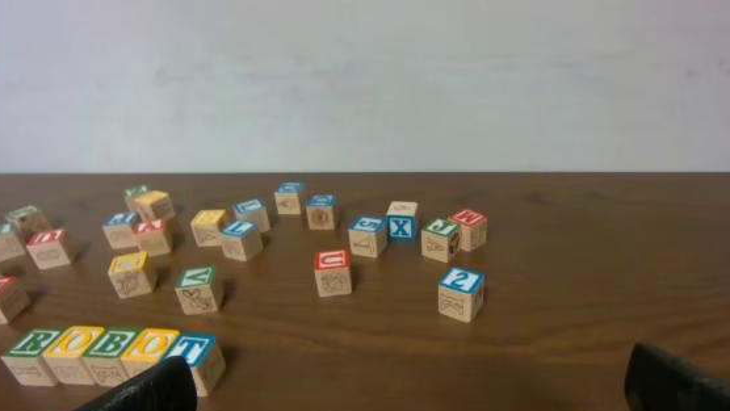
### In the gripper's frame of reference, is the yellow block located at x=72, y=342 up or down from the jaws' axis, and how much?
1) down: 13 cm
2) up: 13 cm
1

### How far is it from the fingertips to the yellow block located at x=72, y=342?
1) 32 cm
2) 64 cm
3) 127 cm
1

